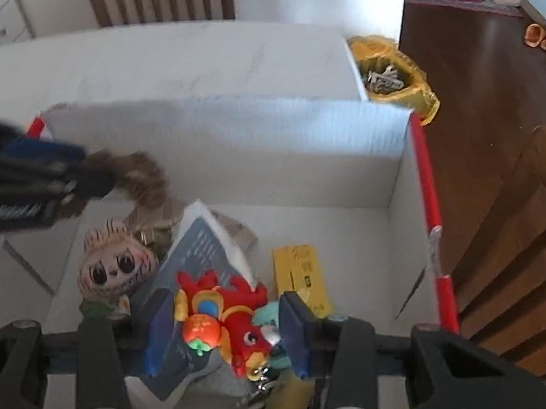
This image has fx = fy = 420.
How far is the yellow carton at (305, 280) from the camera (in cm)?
27.1
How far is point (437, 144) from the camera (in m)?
1.375
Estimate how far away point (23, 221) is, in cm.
14.3
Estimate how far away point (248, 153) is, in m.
0.306
